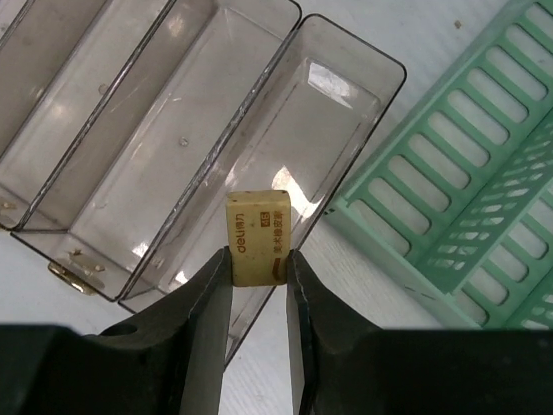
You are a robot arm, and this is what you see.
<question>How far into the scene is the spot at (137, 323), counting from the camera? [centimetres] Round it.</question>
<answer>8 centimetres</answer>
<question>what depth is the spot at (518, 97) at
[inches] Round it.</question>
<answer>12 inches</answer>
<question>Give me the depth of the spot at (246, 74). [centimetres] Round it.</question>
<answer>31 centimetres</answer>
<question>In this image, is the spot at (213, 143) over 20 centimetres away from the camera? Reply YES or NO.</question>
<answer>YES</answer>
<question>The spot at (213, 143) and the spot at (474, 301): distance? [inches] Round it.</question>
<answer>9 inches</answer>
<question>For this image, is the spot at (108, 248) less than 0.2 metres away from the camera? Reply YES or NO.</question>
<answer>NO</answer>
